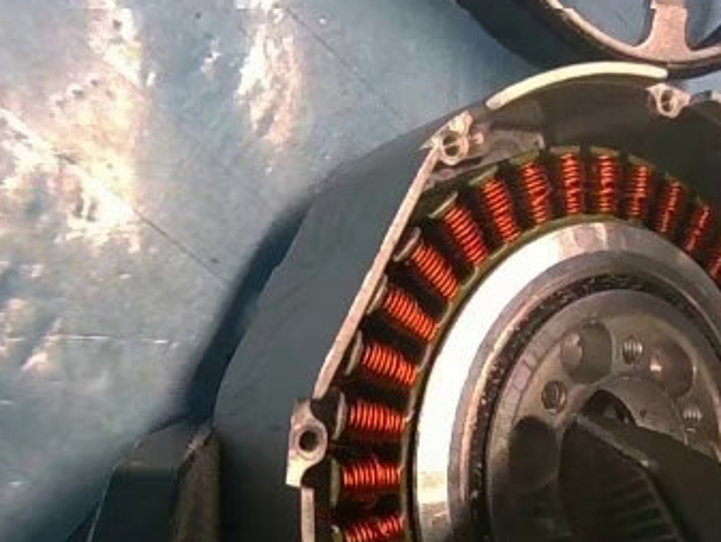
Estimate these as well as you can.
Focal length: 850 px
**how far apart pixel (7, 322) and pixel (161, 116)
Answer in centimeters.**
3.2 cm.

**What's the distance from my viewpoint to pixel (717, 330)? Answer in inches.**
4.8 in.

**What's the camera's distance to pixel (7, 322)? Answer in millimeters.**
93 mm.

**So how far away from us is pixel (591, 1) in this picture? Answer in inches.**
5.9 in.

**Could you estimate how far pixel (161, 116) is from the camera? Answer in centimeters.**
10.5 cm.

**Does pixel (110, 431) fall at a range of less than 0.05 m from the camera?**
Nope.

